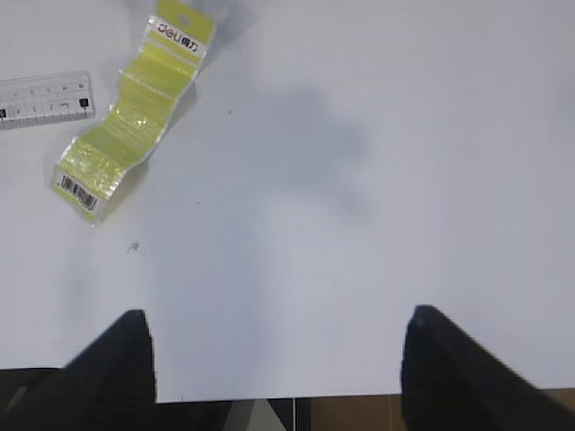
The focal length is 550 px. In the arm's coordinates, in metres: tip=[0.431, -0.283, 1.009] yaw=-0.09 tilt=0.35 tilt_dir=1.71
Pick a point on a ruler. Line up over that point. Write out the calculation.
Ruler: pixel (8, 104)
Where the gripper would land: (297, 216)
Error right in the picture ≈ -0.181 m
Error up in the picture ≈ 0.069 m
Picture right, in the arm's axes = (cos(yaw), sin(yaw)) = (cos(-0.09), sin(-0.09)) = (0.996, -0.090)
Picture up, in the arm's axes = (-sin(yaw), cos(yaw)) = (0.090, 0.996)
Move = error right * picture right + error up * picture up = -0.181 * (0.996, -0.090) + 0.069 * (0.090, 0.996) = (-0.174, 0.085) m
Target = tip + move = (0.431, -0.283) + (-0.174, 0.085) = (0.257, -0.198) m
Length of the move = sqrt((-0.174)^2 + 0.085^2) = 0.194 m
Lined up to begin with (within 0.02 m)? 0.194 >= 0.02, so no
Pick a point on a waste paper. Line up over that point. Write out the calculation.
Waste paper: pixel (136, 111)
Where the gripper would land: (297, 216)
Error right in the picture ≈ -0.099 m
Error up in the picture ≈ 0.065 m
Picture right, in the arm's axes = (cos(yaw), sin(yaw)) = (cos(-0.09), sin(-0.09)) = (0.996, -0.090)
Picture up, in the arm's axes = (-sin(yaw), cos(yaw)) = (0.090, 0.996)
Move = error right * picture right + error up * picture up = -0.099 * (0.996, -0.090) + 0.065 * (0.090, 0.996) = (-0.093, 0.074) m
Target = tip + move = (0.431, -0.283) + (-0.093, 0.074) = (0.338, -0.209) m
Length of the move = sqrt((-0.093)^2 + 0.074^2) = 0.119 m
Lined up to begin with (within 0.02 m)? 0.119 >= 0.02, so no
